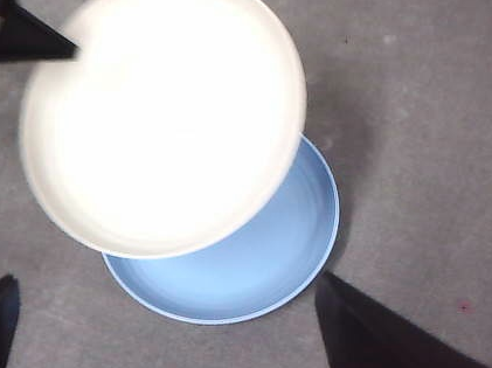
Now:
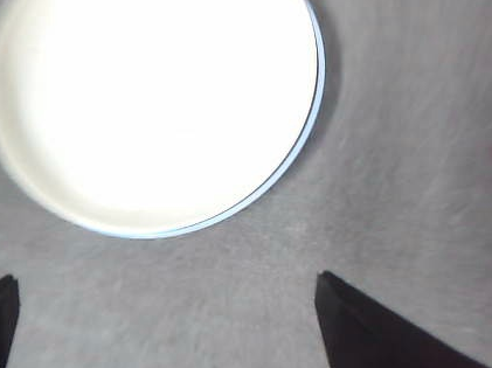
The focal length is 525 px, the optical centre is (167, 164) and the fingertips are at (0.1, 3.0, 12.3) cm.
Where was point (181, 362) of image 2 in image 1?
out of view
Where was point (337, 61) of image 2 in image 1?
[348, 216]
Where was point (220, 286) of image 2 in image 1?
out of view
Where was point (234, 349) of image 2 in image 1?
out of view
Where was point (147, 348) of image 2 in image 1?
out of view
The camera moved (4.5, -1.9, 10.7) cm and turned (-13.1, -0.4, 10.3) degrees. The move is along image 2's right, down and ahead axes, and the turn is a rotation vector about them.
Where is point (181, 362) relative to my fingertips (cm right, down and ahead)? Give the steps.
Match in image 1: out of view, so can't triangulate
Estimated depth ~ 29.4 cm
Right of the camera = (x - centre x) * depth / focal length = (181 - 167) * 29.4 / 525 = 0.8 cm
Down from the camera = (y - centre y) * depth / focal length = (362 - 164) * 29.4 / 525 = 11.1 cm
Offset = (right, down, depth) - fingertips = (0.8, 11.1, 29.4) - (0.1, 3.0, 12.3) = (0.7, 8.1, 17.1) cm
Would the fingertips close on that exact spot? no
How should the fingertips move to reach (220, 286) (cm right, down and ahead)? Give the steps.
Match in image 1: out of view, so can't triangulate
Estimated depth ~ 30.1 cm
Right of the camera = (x - centre x) * depth / focal length = (220 - 167) * 30.1 / 525 = 3.0 cm
Down from the camera = (y - centre y) * depth / focal length = (286 - 164) * 30.1 / 525 = 7.0 cm
Offset = (right, down, depth) - fingertips = (3.0, 7.0, 30.1) - (0.1, 3.0, 12.3) = (2.9, 4.0, 17.8) cm
Would the fingertips close on that exact spot? no
